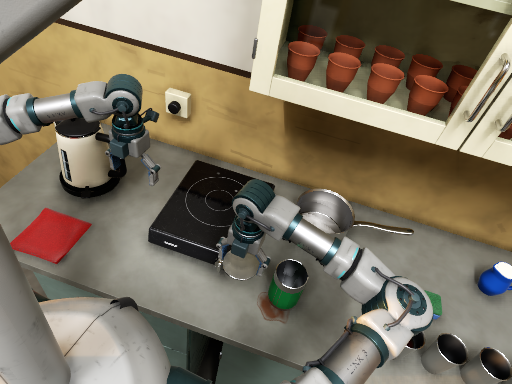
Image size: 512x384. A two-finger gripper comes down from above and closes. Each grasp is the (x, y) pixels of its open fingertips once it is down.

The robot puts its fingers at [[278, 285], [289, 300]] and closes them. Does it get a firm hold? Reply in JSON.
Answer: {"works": false, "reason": "finger_hits_object"}

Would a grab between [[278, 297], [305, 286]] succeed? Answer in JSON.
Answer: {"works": false, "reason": "blocked"}

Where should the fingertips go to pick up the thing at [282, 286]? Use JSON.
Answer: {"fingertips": [[270, 280], [301, 297]]}

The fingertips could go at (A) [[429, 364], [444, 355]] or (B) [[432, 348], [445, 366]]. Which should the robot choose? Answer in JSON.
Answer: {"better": "A", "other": "too_narrow"}

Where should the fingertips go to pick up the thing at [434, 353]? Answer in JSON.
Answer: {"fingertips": [[427, 339], [451, 375]]}

